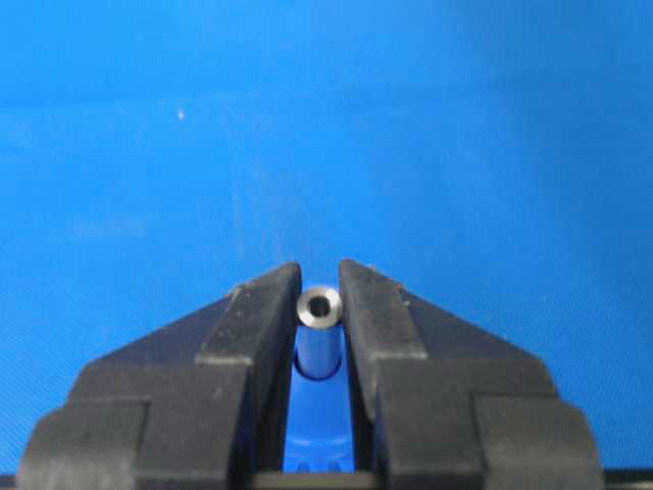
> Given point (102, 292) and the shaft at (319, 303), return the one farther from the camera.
point (102, 292)
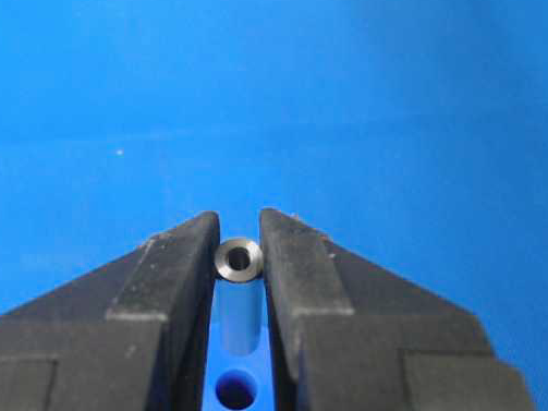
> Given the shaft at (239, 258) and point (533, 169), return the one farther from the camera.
point (533, 169)
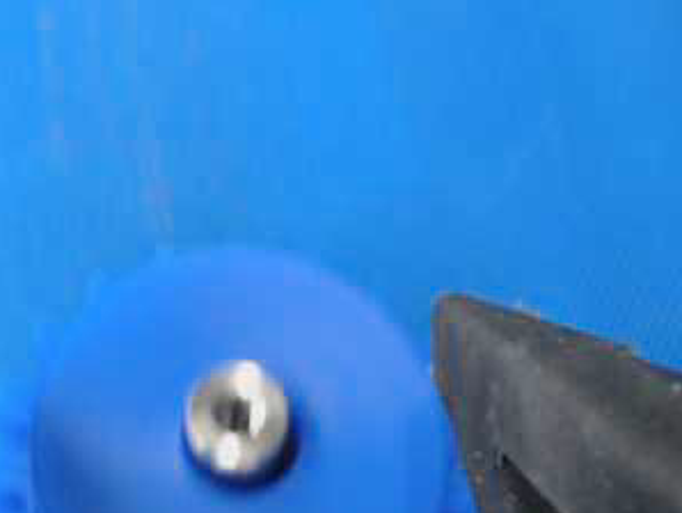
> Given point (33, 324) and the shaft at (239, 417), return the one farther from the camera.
point (33, 324)
